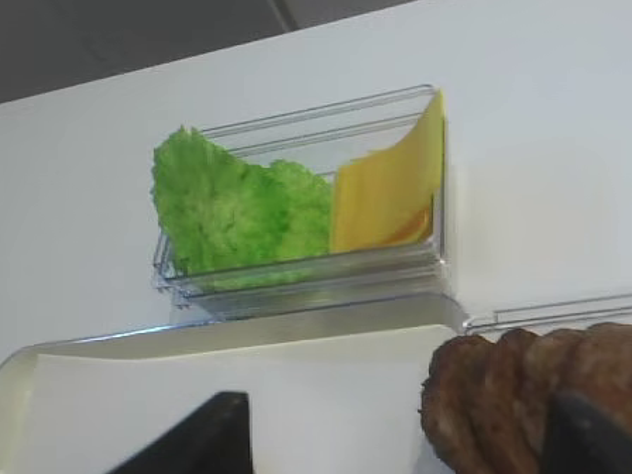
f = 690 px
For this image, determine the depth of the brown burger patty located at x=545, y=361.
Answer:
13.8 inches
